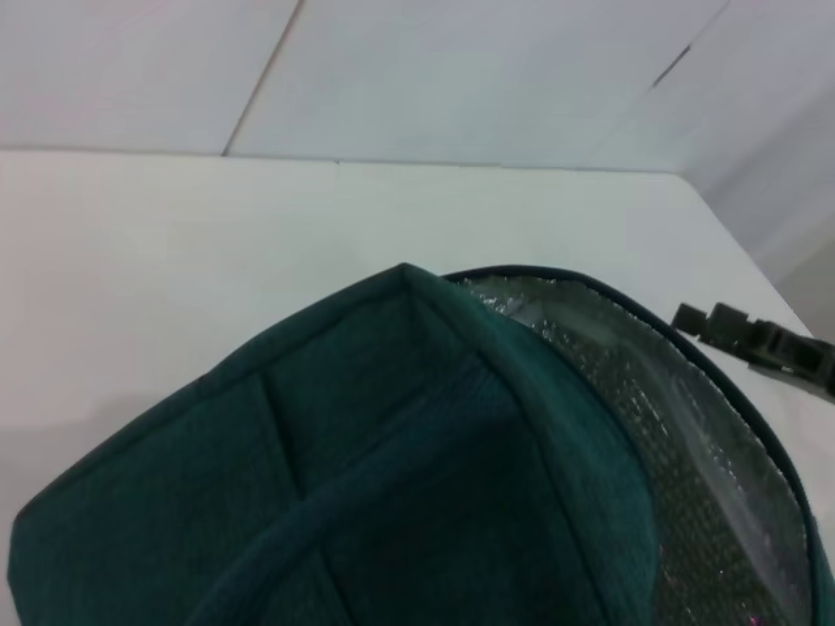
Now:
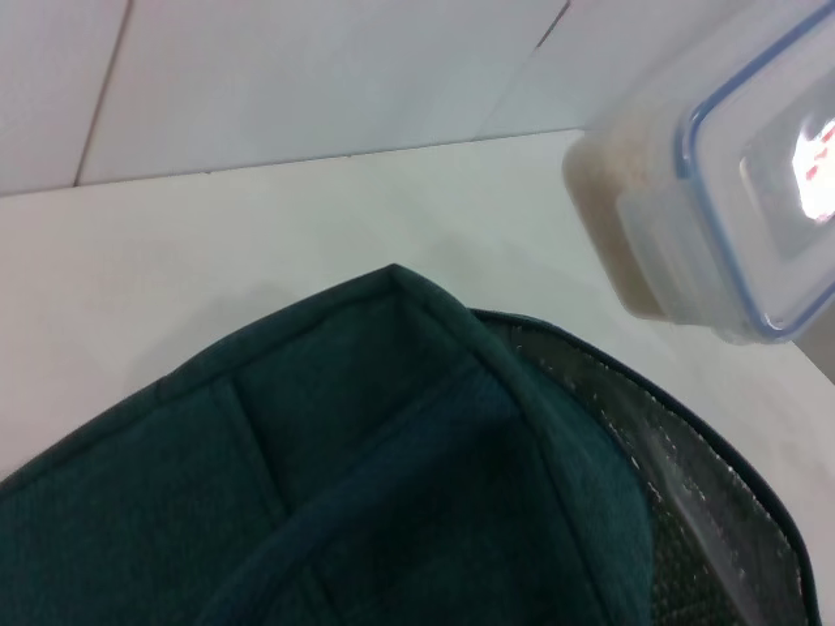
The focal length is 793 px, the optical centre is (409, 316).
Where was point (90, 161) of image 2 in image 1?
[242, 134]
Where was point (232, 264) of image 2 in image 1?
[351, 245]
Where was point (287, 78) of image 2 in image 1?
[424, 83]
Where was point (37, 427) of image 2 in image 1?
[176, 357]
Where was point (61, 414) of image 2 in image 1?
[197, 349]
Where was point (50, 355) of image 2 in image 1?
[192, 297]
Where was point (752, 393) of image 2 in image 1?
[825, 449]
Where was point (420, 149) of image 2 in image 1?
[526, 170]
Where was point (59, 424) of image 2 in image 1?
[195, 358]
